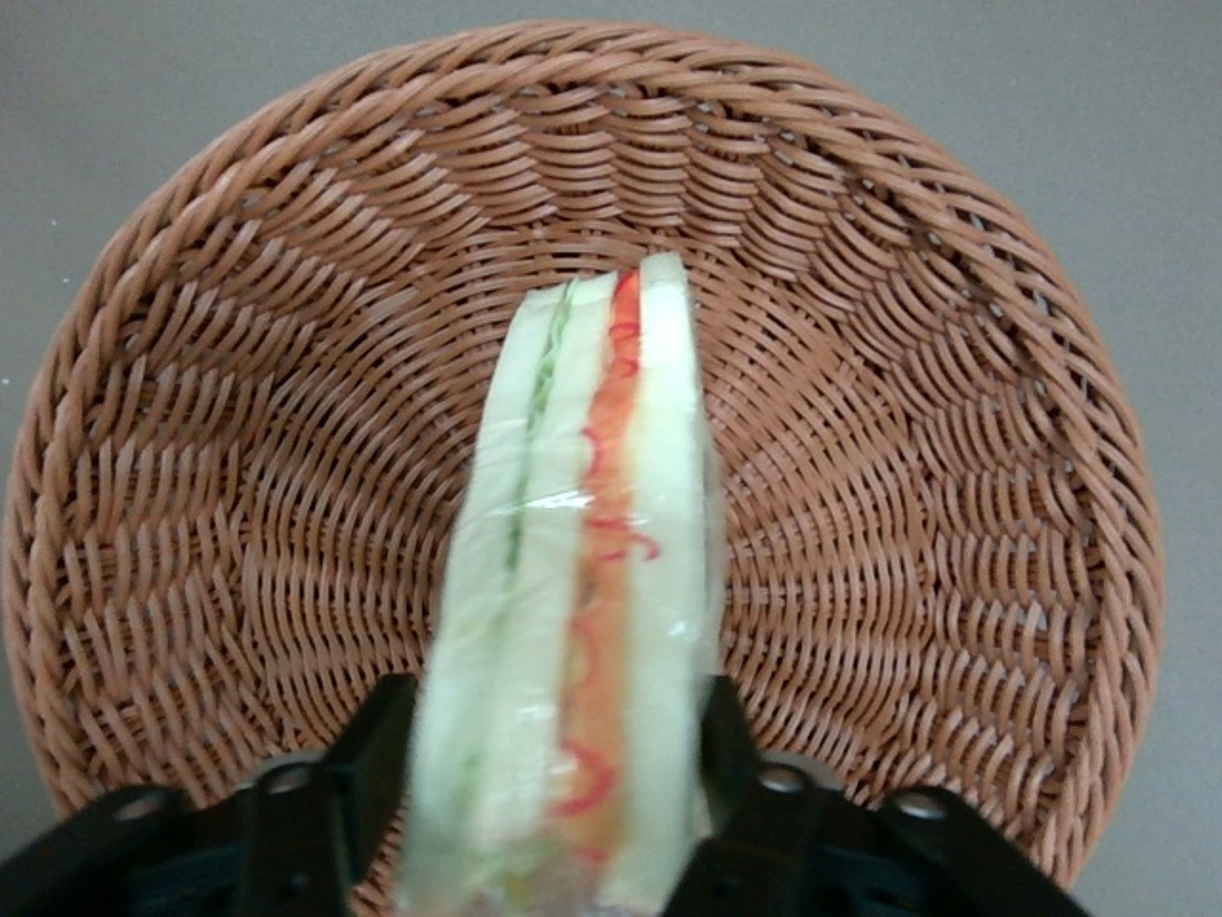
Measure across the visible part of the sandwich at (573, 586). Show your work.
Real size: about 5.6 cm
Edge pixels: (443, 580), (722, 595)
Size in pixels = sqrt((722 - 443)^2 + (595 - 580)^2) = 279 px
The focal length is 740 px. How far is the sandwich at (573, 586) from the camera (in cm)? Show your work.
Depth = focal length * real size / size in pixels = 740 * 5.6 / 279 = 14.9 cm
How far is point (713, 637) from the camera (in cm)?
14.5
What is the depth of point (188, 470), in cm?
21.4
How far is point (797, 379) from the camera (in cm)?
21.8
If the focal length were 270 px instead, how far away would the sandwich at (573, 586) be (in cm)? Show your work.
Depth = focal length * real size / size in pixels = 270 * 5.6 / 279 = 5.4 cm
